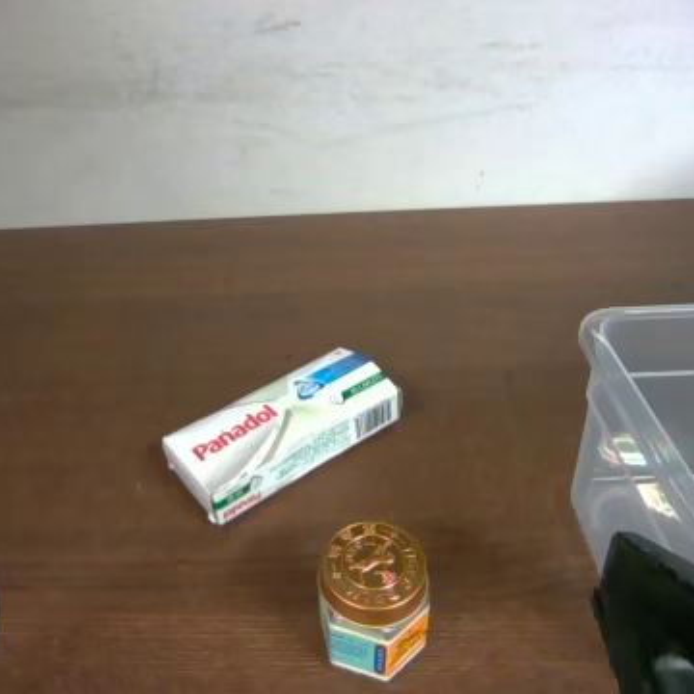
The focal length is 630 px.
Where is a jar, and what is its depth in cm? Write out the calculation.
Position in the image: (371, 565)
Opposite edges: (320, 601), (428, 601)
Size in the image = 428 - 320 = 108 px
Actual size: about 3.8 cm
Depth = focal length * actual size / size in the image = 630 * 3.8 / 108 = 22.2 cm
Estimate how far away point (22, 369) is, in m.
0.430
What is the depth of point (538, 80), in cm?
54.9
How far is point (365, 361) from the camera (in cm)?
36.0
